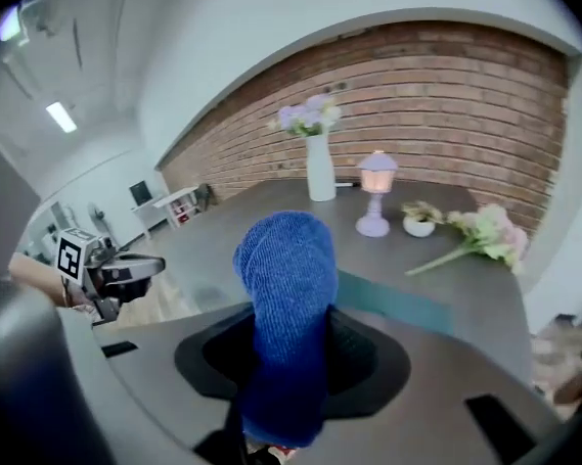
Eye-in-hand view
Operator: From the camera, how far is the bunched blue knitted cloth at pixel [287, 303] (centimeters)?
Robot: 7.6
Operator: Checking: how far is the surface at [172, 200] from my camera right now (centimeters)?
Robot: 181.6
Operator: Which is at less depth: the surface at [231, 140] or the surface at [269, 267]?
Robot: surface at [269, 267]
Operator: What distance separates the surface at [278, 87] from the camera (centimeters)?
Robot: 65.4
